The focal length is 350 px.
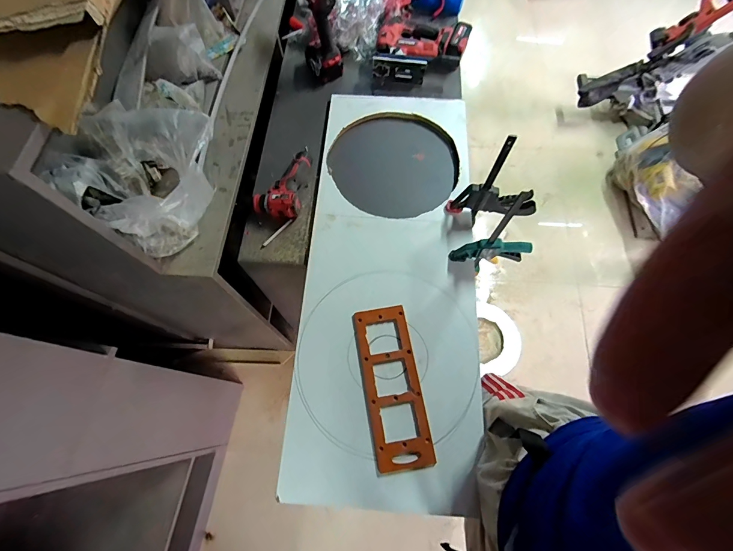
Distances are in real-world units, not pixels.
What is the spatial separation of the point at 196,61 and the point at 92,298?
0.658 metres

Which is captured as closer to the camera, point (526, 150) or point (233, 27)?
point (233, 27)

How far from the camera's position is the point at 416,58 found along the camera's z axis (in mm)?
999

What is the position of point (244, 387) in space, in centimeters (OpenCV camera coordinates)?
(-49.0, 45.1, 141.5)

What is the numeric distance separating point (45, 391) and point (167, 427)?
1.208 ft

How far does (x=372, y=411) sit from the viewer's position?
0.701m

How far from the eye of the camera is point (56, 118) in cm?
47.1

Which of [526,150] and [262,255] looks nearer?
[262,255]

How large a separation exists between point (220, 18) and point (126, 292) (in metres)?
0.790

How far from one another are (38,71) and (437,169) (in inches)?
31.27

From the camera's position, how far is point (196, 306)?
1003 millimetres

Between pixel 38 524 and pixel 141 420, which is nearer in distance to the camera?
pixel 141 420

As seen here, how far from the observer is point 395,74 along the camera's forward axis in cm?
102.8

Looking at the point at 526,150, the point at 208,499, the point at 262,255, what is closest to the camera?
the point at 262,255

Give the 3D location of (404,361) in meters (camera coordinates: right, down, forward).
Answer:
(0.079, 0.180, 0.736)

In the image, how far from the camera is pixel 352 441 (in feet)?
2.235

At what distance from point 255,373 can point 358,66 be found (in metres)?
1.182

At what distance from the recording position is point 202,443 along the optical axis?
3.870ft

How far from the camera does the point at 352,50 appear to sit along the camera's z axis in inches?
42.20

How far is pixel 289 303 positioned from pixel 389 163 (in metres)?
0.531

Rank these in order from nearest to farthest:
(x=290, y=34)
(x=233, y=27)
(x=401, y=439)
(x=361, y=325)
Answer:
(x=401, y=439) < (x=361, y=325) < (x=233, y=27) < (x=290, y=34)

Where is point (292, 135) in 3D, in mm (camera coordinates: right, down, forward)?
(-220, -418, 1052)

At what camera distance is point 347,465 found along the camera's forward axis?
0.665 metres
